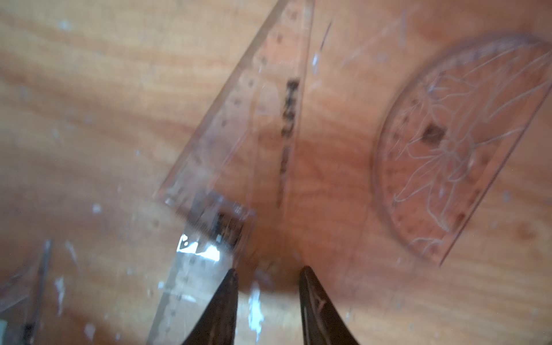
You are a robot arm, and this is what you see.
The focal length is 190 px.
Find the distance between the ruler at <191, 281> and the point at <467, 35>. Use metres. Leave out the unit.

0.161

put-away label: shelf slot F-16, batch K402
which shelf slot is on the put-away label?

The shelf slot is F-16.

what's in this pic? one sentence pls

Clear plastic drawing tools, including a protractor and a triangular set square, lie on a wood-grain surface with dark gripper tips at the bottom edge.

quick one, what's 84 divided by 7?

It's 12

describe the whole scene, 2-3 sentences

A wood-grain surface seen from above holds several transparent plastic measuring tools, with a half-round protractor on the right and a triangular piece near the middle. Two dark gripper tips reach in from the bottom, and another clear piece is cut off at the lower left. The image is blurry, with bright light reflections on the plastic.

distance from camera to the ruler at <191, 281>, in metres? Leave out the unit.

0.099

